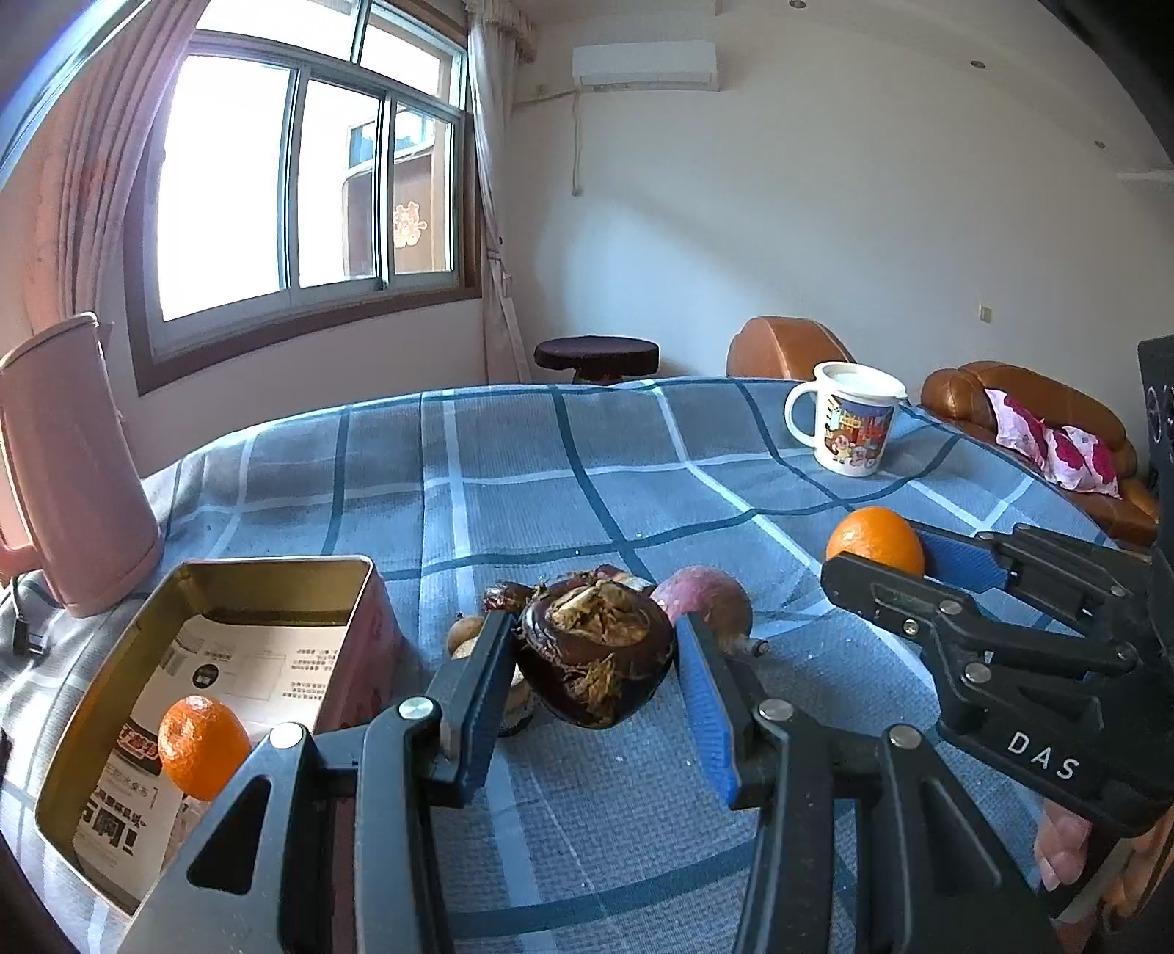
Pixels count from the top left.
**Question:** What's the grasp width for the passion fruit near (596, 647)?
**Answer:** 4 centimeters.

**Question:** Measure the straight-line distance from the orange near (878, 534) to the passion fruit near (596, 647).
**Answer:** 10 centimeters.

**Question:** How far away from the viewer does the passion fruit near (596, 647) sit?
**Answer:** 11 centimeters.

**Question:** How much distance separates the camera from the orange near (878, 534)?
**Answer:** 13 centimeters.

